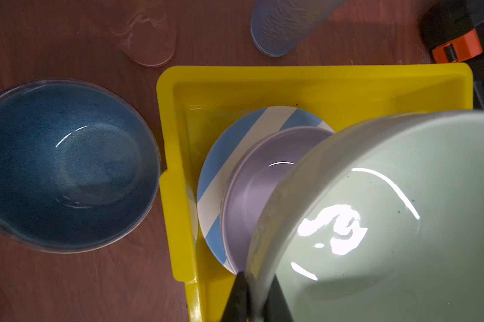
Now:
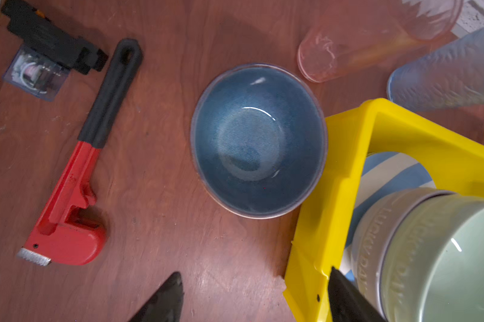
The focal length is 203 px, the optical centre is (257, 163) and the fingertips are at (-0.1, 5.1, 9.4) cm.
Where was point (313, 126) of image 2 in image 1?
[138, 122]
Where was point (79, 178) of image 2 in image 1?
out of view
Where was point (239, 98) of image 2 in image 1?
[60, 123]
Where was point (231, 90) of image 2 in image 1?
[32, 121]
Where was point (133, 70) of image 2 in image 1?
out of view
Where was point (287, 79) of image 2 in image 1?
[73, 87]
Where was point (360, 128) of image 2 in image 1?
[160, 111]
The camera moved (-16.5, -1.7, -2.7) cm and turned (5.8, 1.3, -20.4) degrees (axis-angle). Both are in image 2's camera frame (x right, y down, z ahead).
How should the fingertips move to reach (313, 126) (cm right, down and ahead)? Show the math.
Match in image 1: (138, 122)
Lens distortion: small
Corrected for the turn = (138, 122) rotated by (-5.8, -1.3, 20.4) degrees = (153, 103)
Parallax in x = 153 − 313 = -160 px
Pixels from centre = 153 − 257 = -104 px
Depth = (focal length × move right − pixels from centre × move ahead) ÷ parallax = (203 × (-16.5) − (-104) × (-2.7)) ÷ (-160) = (-3349.5 − 280.8) ÷ (-160) = -3630.3 ÷ (-160) = 22.7 cm
Right of the camera ≈ 6.3 cm
Down from the camera ≈ -3.9 cm
From the fingertips = (right, down, depth) − fingertips = (6.3, -3.9, 22.7) − (-0.1, 5.1, 9.4) = (6.4, -9.0, 13.3) cm
Is that point where the fingertips would close? no
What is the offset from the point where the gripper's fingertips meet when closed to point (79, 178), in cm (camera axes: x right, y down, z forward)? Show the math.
Match in image 1: out of view, so can't triangulate
Depth ≈ 20.2 cm
Right of the camera ≈ -17.7 cm
Down from the camera ≈ 1.3 cm
From the fingertips = (right, down, depth) − fingertips = (-17.7, 1.3, 20.2) − (-0.1, 5.1, 9.4) = (-17.6, -3.8, 10.8) cm
Is that point where the fingertips would close? no
